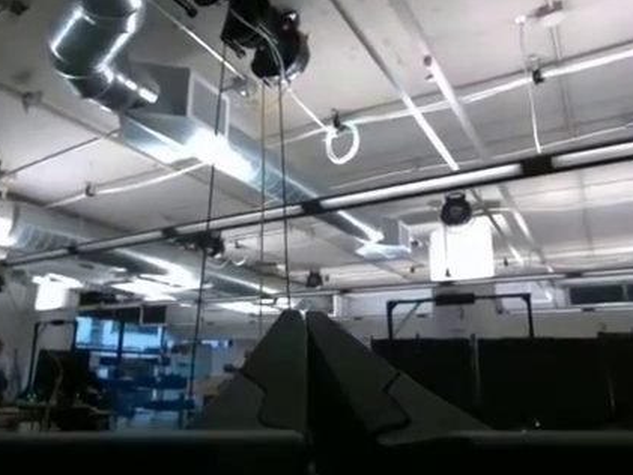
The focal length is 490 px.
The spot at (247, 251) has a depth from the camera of 5.36m.
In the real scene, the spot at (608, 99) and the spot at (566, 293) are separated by 2.62m, point to point.
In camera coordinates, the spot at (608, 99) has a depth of 3.02m.
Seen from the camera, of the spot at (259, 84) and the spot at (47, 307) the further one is the spot at (47, 307).
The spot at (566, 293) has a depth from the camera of 5.13m.
